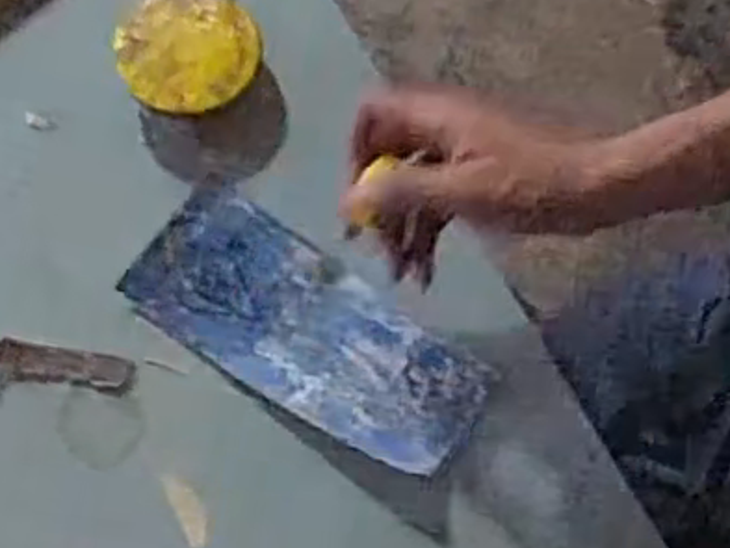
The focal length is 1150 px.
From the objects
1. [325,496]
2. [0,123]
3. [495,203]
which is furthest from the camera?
[0,123]

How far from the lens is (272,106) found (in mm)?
686

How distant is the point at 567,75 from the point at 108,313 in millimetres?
1207

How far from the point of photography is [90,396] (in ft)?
2.120

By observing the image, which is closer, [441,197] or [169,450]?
[441,197]

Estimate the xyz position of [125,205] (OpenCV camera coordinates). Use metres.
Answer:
(-0.140, -0.040, 0.683)

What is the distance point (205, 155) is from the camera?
681mm

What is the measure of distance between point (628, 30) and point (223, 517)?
128.1 centimetres

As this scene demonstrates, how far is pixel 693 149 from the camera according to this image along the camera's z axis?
1.729 feet

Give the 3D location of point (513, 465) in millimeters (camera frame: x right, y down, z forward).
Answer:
(81, 105, 629)

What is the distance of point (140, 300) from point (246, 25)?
173 mm

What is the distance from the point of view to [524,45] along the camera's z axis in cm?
174.8

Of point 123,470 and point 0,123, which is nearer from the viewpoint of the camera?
point 123,470

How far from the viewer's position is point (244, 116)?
683 millimetres

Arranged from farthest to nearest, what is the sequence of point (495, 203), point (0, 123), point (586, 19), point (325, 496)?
point (586, 19)
point (0, 123)
point (325, 496)
point (495, 203)

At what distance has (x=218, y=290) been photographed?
0.664 meters

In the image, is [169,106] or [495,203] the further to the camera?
[169,106]

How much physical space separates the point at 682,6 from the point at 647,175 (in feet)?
4.162

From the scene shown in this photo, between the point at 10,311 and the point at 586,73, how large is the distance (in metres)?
1.230

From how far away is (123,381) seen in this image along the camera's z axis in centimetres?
64.8

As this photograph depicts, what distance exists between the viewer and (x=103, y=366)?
0.651 m

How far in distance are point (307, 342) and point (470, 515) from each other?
13.2cm

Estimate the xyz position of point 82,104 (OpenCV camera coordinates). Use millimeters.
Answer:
(-170, -102, 704)
